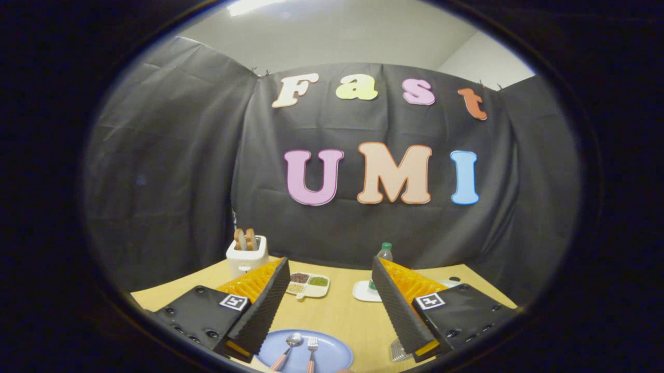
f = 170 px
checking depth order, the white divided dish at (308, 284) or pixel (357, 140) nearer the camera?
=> The white divided dish at (308, 284)
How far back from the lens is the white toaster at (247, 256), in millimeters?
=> 421 millimeters
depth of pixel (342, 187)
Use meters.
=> 0.764 meters
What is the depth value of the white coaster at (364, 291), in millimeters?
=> 493 millimeters
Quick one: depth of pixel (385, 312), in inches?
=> 14.7 inches
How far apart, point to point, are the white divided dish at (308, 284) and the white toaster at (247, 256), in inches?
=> 9.5 inches
